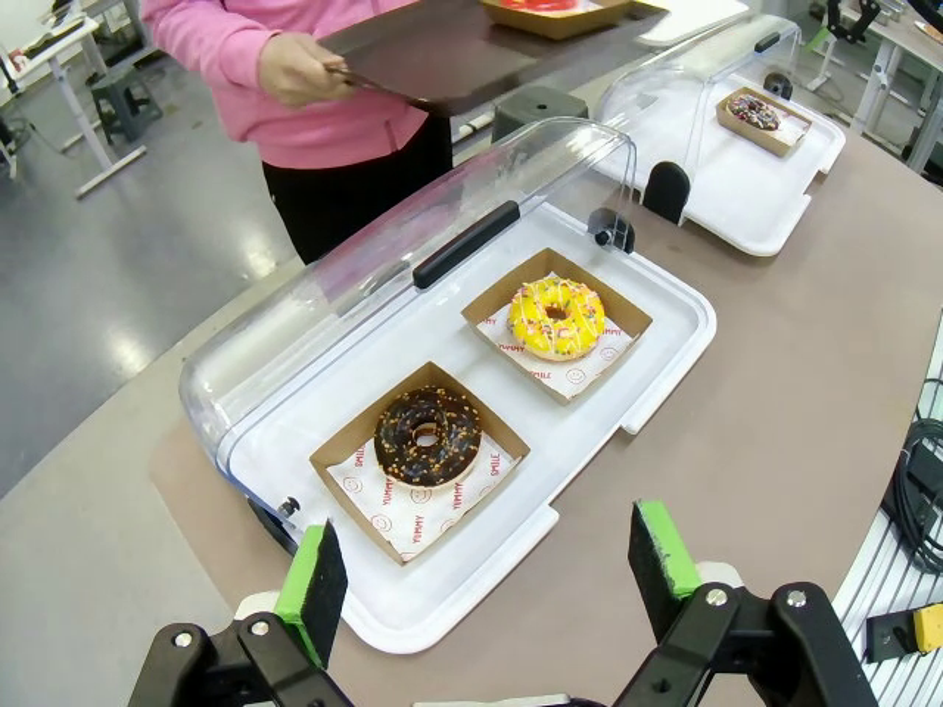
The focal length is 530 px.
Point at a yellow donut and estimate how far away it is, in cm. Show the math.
Location: (557, 317)
Endpoints: (510, 309), (603, 329)
Size in the image = sqrt((603 - 510)^2 + (329 - 309)^2) = 95 px
Real size ≈ 9.3 cm
Depth = focal length * real size / size in the image = 530 * 9.3 / 95 = 51.9 cm
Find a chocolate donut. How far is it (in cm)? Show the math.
Location: (430, 411)
Endpoints: (374, 436), (481, 436)
Size in the image = 481 - 374 = 107 px
Real size ≈ 9.2 cm
Depth = focal length * real size / size in the image = 530 * 9.2 / 107 = 45.6 cm
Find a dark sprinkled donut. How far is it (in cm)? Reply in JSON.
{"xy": [747, 109], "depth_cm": 71.0}
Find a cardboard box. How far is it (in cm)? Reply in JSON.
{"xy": [548, 261], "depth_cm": 56.1}
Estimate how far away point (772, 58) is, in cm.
68.4
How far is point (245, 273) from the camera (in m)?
1.847
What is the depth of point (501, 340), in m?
0.522
